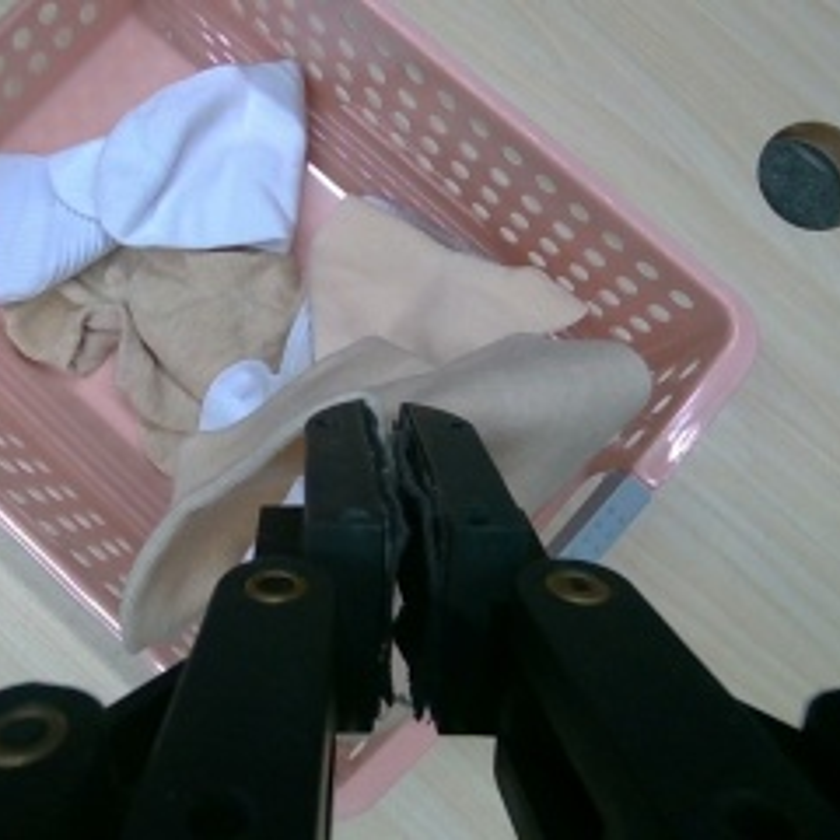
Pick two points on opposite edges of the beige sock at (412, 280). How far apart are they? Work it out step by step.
Physical size ≈ 9.5 cm
Edge pixels: (305, 274), (560, 290)
Apparent size = √((560 - 305)² + (290 - 274)²) = 256 px
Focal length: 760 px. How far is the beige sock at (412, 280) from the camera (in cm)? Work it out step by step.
Distance from the camera = focal length · physical size / apparent size = 760 · 9.5 / 256 = 28.2 cm
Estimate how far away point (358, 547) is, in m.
0.08
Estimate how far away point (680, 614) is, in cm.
31.5
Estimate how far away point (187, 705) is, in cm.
5.7
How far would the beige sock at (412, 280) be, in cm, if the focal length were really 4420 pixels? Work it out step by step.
Distance from the camera = focal length · physical size / apparent size = 4420 · 9.5 / 256 = 164.0 cm
